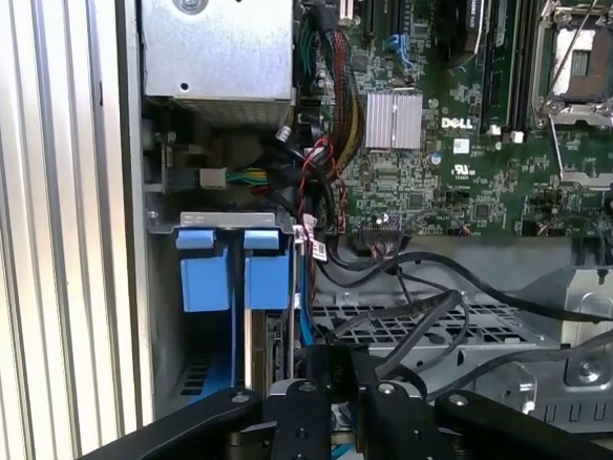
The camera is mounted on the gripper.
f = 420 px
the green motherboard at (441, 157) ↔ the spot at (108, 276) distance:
29.4 centimeters
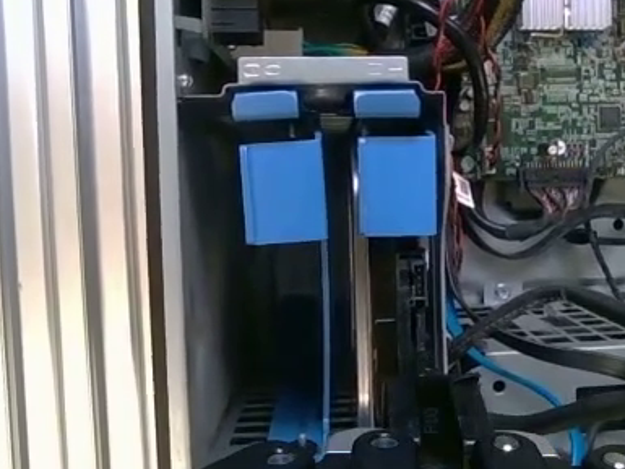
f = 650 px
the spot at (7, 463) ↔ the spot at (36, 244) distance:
10.7 centimeters
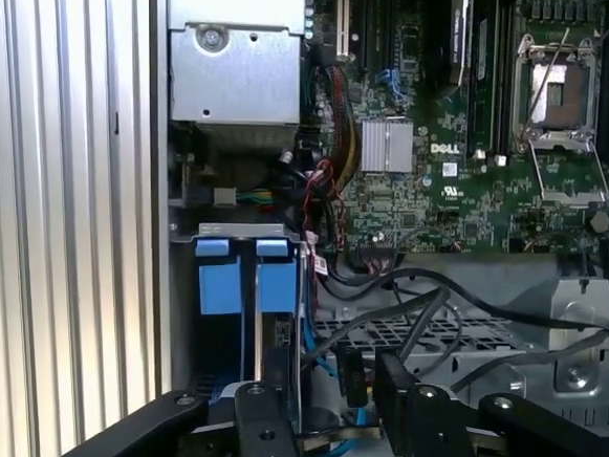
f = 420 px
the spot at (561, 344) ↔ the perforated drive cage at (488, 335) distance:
5.0 centimeters
